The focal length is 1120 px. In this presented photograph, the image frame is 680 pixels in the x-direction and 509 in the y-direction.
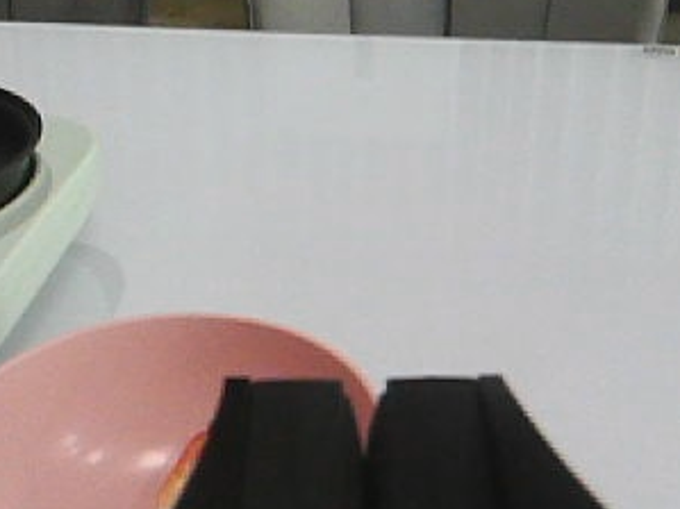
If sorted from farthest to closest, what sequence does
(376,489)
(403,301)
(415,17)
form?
(415,17) → (403,301) → (376,489)

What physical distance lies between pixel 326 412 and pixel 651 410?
1.235 feet

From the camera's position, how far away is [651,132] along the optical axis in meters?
0.73

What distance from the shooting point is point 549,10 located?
4.128 feet

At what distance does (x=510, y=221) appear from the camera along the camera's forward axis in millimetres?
610

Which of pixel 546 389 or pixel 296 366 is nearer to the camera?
pixel 296 366

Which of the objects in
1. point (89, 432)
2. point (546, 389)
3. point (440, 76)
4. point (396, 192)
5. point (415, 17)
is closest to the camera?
point (89, 432)

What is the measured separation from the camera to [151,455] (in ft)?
1.30

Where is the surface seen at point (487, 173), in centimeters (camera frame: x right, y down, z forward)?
(8.8, -4.8, 66.5)

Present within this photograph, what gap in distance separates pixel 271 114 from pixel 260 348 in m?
0.37

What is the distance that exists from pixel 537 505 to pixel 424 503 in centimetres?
1.0

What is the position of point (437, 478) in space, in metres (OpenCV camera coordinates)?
(0.009, 0.020, 0.101)

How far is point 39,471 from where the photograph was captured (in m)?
0.37

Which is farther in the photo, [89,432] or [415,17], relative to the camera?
[415,17]

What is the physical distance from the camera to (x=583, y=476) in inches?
16.70

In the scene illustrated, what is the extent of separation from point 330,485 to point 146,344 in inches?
12.14

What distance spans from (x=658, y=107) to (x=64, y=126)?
0.42m

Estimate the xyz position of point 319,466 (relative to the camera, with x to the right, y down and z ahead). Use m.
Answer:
(-0.002, 0.019, 0.100)

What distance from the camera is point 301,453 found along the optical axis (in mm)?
103

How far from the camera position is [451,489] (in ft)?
0.33

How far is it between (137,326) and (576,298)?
0.23 m

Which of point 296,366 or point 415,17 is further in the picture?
point 415,17

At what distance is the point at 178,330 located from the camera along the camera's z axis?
0.40m
